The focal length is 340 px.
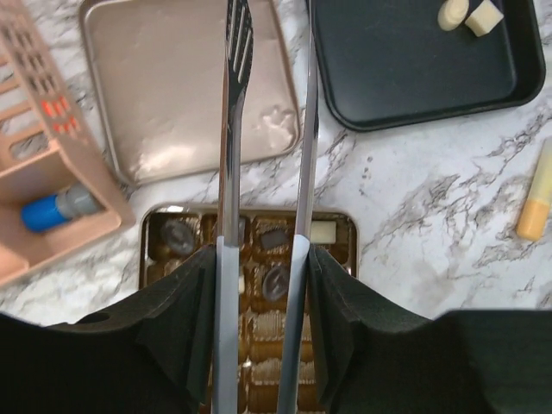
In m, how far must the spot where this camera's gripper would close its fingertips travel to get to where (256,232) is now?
0.151

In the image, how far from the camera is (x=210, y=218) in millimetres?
289

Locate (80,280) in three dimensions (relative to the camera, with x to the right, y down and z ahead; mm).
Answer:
(-190, 66, 321)

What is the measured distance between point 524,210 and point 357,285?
36.1 cm

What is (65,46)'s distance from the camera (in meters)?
0.322

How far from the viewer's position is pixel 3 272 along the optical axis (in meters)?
0.286

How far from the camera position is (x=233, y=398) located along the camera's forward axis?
11.9 cm

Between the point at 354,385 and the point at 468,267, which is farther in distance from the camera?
the point at 468,267

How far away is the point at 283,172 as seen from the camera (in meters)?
0.344

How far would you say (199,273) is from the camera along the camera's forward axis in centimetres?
11.1

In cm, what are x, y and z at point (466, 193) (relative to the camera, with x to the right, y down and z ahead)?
(20.4, -1.9, 36.5)

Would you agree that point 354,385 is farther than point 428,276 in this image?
No

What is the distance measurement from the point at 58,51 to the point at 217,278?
1.060 ft

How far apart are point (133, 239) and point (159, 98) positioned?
0.457ft

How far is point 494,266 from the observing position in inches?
14.45

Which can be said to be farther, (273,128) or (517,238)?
(517,238)

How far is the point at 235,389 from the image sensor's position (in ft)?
0.392

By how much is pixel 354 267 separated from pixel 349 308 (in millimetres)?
221

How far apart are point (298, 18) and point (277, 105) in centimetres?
9.7

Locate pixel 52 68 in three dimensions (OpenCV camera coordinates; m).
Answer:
(-0.210, -0.132, 0.310)

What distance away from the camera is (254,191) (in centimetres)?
34.1

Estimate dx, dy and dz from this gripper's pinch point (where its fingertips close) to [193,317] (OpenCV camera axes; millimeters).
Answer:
(-19, 14, -46)

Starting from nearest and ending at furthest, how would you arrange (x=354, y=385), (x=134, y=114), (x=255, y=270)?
(x=354, y=385) < (x=255, y=270) < (x=134, y=114)

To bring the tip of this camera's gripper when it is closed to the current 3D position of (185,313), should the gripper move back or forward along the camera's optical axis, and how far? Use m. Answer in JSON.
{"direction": "back", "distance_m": 0.056}

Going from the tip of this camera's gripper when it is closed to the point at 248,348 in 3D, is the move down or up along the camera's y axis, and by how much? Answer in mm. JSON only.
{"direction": "down", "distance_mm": 104}

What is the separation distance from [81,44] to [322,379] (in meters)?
0.365

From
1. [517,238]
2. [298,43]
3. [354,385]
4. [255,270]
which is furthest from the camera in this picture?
[517,238]
